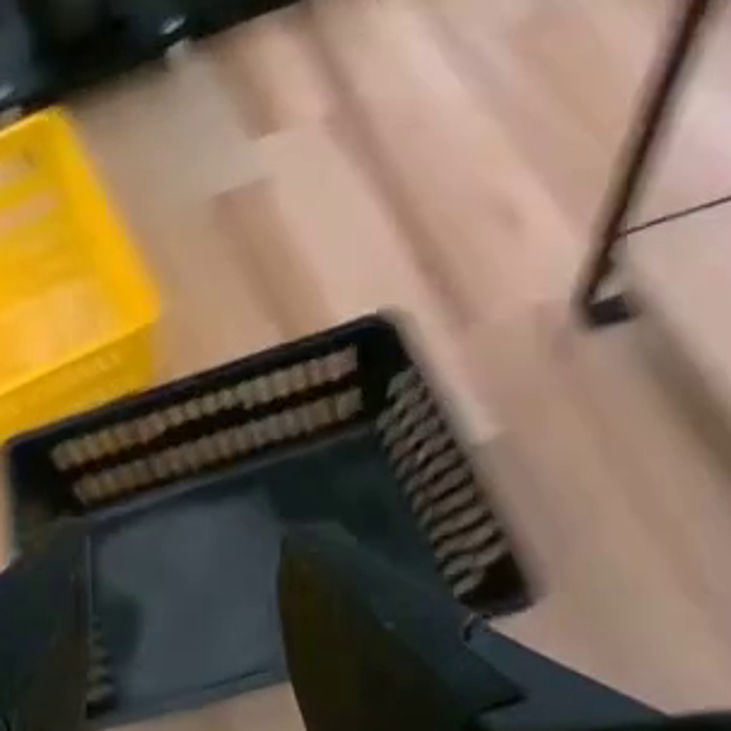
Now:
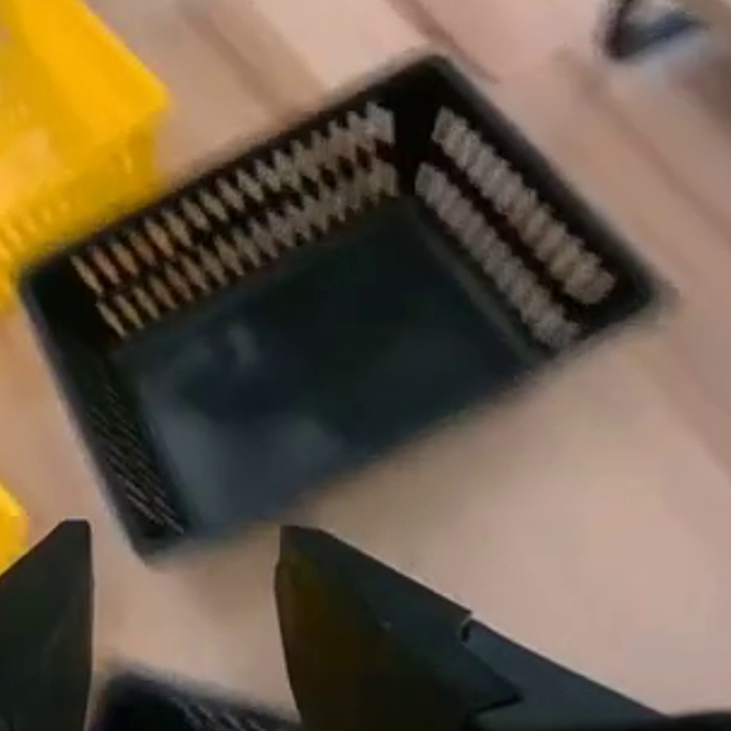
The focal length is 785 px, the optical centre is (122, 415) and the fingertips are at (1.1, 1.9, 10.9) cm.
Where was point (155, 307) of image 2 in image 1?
[118, 488]
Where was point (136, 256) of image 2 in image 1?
[116, 442]
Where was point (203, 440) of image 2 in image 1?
[147, 613]
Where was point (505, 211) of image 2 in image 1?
[429, 458]
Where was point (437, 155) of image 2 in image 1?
[387, 393]
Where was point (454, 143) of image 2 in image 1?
[400, 388]
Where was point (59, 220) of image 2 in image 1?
[56, 398]
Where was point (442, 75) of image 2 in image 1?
[397, 335]
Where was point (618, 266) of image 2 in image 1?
[505, 538]
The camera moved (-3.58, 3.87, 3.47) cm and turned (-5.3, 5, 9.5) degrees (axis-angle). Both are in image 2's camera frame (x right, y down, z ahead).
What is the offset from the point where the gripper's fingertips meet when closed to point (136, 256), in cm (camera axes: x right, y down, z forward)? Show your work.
Match in image 1: (116, 442)
Lens distortion: small
With the camera's turn undone = (116, 442) rotated by (5.3, -5, -9.5) degrees = (46, 376)
Disparity in y = 376 - 256 = 120 px
Pixels from centre = 376 - 415 = -39 px
Depth = (focal length × move down - pixels from centre × move ahead) / disparity = (785 × 3.87 - (-39) × 3.47) / 120 = (3037.95 - (-135.33)) / 120 = 3173.28 / 120 = 26.4 cm
Right of the camera = (x - centre x) × depth / focal length = (136 - 122) × 26.4 / 785 = 0.5 cm
Down from the camera = (y - centre y) × depth / focal length = (256 - 415) × 26.4 / 785 = -5.3 cm
Offset = (right, down, depth) - fingertips = (0.5, -5.3, 26.4) - (1.1, 1.9, 10.9) = (-0.6, -7.2, 15.5) cm
Between the fingers? no
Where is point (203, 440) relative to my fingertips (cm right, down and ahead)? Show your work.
Match in image 1: (147, 613)
Lens distortion: small
With the camera's turn undone = (147, 613) rotated by (5.3, -5, -9.5) degrees = (105, 536)
Disparity in x = 105 - 203 = -98 px
Pixels from centre = 105 - 122 = -17 px
Depth = (focal length × move right - pixels from centre × move ahead) / disparity = (785 × (-3.58) - (-17) × 3.47) / (-98) = (-2810.3 - (-58.99)) / (-98) = -2751.31 / (-98) = 28.1 cm
Right of the camera = (x - centre x) × depth / focal length = (203 - 122) × 28.1 / 785 = 2.9 cm
Down from the camera = (y - centre y) × depth / focal length = (440 - 415) × 28.1 / 785 = 0.9 cm
Offset = (right, down, depth) - fingertips = (2.9, 0.9, 28.1) - (1.1, 1.9, 10.9) = (1.8, -1.0, 17.2) cm
Between the fingers? no
